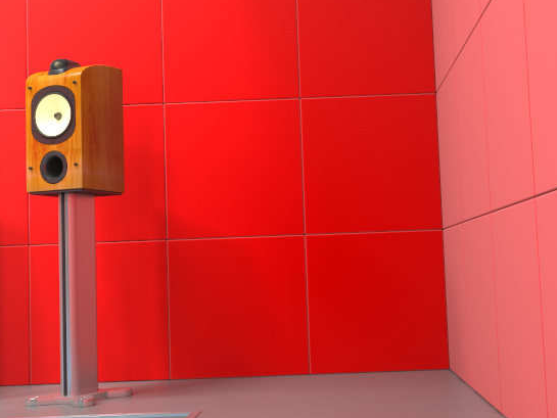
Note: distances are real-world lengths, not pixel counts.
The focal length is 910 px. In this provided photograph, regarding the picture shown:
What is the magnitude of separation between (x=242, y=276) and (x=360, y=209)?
1.60 ft

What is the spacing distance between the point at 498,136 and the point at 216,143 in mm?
1420

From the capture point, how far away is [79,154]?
2.75m

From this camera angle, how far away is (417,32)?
10.8ft

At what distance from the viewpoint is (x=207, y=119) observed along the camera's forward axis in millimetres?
3328

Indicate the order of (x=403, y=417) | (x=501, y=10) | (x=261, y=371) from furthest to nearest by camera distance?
(x=261, y=371)
(x=403, y=417)
(x=501, y=10)

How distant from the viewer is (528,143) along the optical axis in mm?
1789

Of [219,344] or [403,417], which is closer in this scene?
[403,417]

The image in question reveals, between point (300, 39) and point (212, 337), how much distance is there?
1.13 metres

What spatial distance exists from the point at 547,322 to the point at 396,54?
179 centimetres

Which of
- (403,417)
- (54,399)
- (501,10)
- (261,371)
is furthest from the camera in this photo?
(261,371)

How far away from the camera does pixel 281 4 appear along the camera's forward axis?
334 centimetres

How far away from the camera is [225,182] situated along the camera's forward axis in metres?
3.31

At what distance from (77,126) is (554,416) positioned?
1.69m

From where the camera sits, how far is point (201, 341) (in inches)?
129

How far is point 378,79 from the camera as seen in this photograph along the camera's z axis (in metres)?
3.30

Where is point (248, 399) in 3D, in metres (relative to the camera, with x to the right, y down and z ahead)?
(-0.09, 0.56, 2.70)

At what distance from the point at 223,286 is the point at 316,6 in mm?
1082

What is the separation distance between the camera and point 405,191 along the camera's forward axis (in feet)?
10.7

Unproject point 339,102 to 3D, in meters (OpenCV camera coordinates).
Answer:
(0.22, -0.39, 3.30)

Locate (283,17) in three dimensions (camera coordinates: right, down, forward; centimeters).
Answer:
(2, -71, 333)

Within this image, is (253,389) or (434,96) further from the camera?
(434,96)
